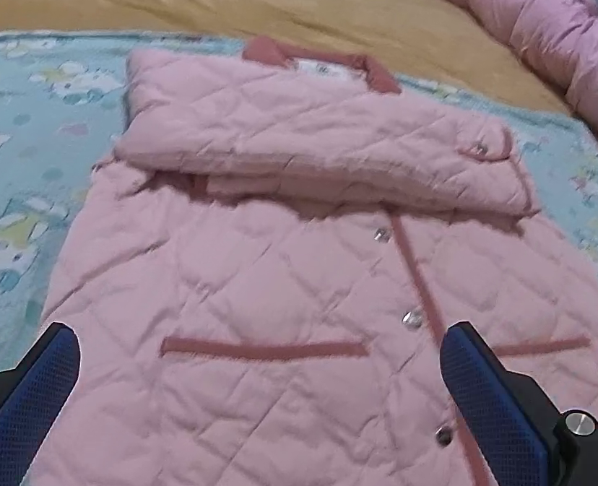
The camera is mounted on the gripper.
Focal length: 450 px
Q: How far is point (568, 115) from me, looking through this camera?
A: around 888 mm
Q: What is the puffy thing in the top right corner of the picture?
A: It is a piece of puffy pink fabric, perhaps a quilt or a padded garment.
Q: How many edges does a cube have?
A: A cube has twelve edges.
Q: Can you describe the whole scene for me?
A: A pink quilted jacket with darker pink trim and metal snaps lies partly folded on a light blue sheet with a cartoon pattern. Behind it is a tan surface, with some puffy pink fabric in the top right corner. Two dark blue and black gripper fingers reach in from the lower left and lower right.
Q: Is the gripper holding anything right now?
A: No, the gripper's fingers are open with nothing held between them.
